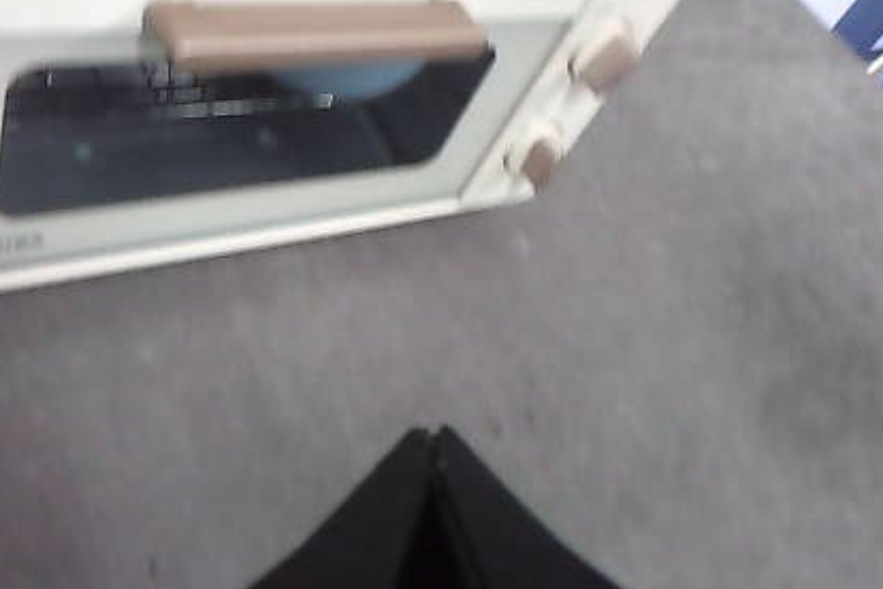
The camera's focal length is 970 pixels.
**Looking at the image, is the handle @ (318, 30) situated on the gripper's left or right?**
Left.

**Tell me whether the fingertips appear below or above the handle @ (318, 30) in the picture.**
Below.

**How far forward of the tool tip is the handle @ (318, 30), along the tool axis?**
0.260 m.

